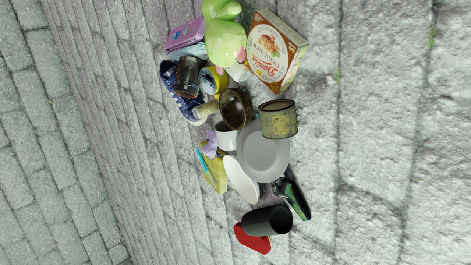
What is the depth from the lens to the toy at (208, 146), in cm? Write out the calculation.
Edge pixels: (214, 129), (204, 154)
Physical size across the view: about 9.1 cm
Size in the image = sqrt((214 - 204)^2 + (154 - 129)^2) = 27 px
Focal length: about 340 px
Depth = focal length * physical size / size in the image = 340 * 9.1 / 27 = 114.6 cm
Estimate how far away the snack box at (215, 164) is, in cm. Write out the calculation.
Edge pixels: (204, 140), (221, 194)
Physical size across the view: about 20.4 cm
Size in the image = sqrt((221 - 204)^2 + (194 - 140)^2) = 57 px
Depth = focal length * physical size / size in the image = 340 * 20.4 / 57 = 121.7 cm
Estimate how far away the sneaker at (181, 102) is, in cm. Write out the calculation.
Edge pixels: (164, 60), (203, 123)
Physical size across the view: about 24.2 cm
Size in the image = sqrt((203 - 164)^2 + (123 - 60)^2) = 74 px
Depth = focal length * physical size / size in the image = 340 * 24.2 / 74 = 111.2 cm
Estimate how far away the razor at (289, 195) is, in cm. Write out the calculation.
Edge pixels: (271, 182), (311, 219)
Physical size across the view: about 14.8 cm
Size in the image = sqrt((311 - 271)^2 + (219 - 182)^2) = 54 px
Depth = focal length * physical size / size in the image = 340 * 14.8 / 54 = 93.2 cm
